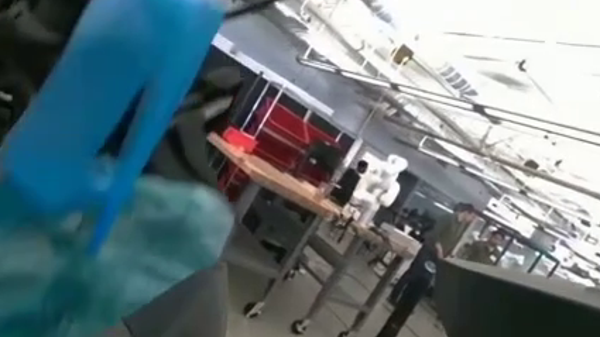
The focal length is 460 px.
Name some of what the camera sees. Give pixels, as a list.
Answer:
- bag (16,267)

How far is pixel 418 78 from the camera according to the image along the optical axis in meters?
5.534

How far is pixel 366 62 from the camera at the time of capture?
17.938ft

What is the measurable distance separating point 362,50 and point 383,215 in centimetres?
243.2

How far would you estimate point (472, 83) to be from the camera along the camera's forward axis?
5345 millimetres

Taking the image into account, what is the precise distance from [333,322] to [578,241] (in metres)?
2.969

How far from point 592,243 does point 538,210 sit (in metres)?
0.627

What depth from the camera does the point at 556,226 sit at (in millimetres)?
5202

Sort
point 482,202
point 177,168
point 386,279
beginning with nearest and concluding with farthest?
1. point 177,168
2. point 386,279
3. point 482,202

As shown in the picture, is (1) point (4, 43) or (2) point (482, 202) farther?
(2) point (482, 202)

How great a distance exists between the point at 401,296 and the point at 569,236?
8.052ft

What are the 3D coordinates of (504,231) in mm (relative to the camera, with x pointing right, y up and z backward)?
(2363, -740, -5288)

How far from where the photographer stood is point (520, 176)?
5350 millimetres

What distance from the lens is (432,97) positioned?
555.3 cm

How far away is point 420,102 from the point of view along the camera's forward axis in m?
5.636

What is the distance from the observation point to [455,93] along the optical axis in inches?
214.64

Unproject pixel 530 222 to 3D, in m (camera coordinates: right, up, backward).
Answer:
(2.649, -0.624, -5.282)

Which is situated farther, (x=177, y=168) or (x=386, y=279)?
(x=386, y=279)
